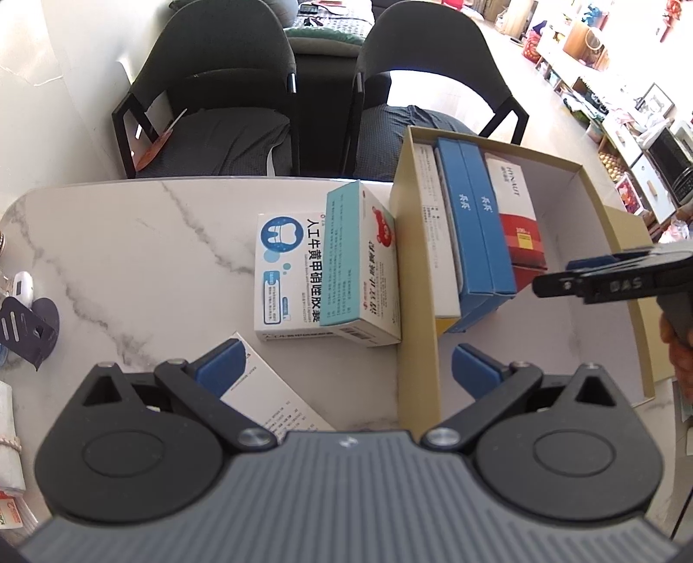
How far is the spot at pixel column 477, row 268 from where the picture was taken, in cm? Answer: The depth is 24.4 centimeters.
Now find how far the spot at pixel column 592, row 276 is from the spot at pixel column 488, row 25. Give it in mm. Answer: 4712 millimeters or so.
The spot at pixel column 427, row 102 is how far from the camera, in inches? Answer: The camera is 72.0 inches from the spot at pixel column 427, row 102.
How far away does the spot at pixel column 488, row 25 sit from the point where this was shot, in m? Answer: 3.101 meters.
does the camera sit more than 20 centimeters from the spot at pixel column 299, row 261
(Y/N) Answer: Y.
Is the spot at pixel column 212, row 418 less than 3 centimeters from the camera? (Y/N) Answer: N.
